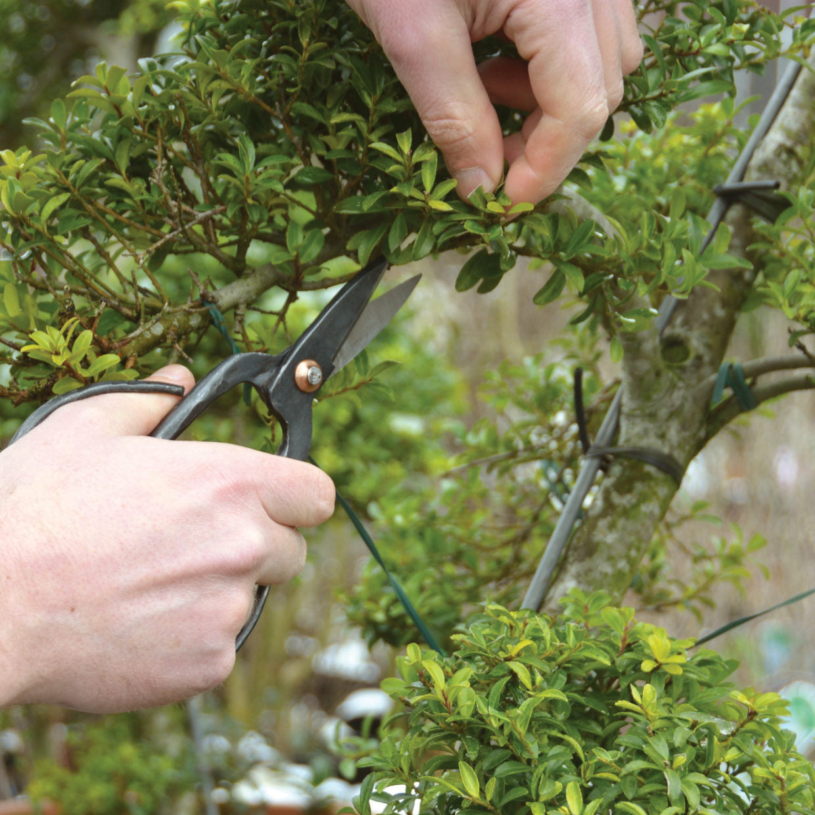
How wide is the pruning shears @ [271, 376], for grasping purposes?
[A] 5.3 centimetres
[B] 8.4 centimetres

B

